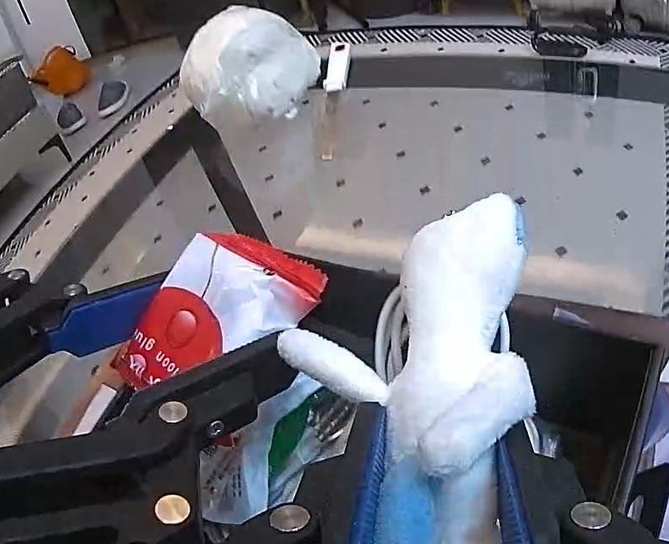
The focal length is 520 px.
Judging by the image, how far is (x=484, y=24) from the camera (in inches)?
62.09

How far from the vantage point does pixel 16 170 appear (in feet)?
5.095

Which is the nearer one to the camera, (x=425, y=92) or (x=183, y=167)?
(x=425, y=92)

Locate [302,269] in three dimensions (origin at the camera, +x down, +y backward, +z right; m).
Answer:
(-0.001, -0.151, -0.009)

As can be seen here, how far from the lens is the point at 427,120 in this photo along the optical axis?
1.320 feet

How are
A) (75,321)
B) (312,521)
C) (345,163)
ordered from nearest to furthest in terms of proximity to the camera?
(312,521)
(75,321)
(345,163)

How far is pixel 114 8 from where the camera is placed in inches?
90.94

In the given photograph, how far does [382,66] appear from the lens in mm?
484

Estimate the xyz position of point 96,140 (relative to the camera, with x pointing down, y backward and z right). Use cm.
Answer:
(-48.6, -177.8, -91.1)

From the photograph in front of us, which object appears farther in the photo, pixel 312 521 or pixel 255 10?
pixel 255 10

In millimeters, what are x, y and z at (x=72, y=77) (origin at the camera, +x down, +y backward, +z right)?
(-995, -2351, -1408)

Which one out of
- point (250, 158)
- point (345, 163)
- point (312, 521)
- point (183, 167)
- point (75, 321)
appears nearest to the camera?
point (312, 521)

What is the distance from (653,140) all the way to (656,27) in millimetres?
1338

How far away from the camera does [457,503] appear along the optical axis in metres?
0.092

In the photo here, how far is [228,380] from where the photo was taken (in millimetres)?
130

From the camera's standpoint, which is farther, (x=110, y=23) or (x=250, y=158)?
(x=110, y=23)

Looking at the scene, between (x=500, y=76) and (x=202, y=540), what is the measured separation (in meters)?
0.436

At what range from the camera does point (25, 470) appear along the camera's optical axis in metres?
0.088

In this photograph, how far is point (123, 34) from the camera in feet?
7.969

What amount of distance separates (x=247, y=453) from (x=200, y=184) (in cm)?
34.4

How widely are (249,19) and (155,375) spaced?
1.236 feet

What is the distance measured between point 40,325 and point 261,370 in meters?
0.073

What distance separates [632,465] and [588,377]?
0.048 metres
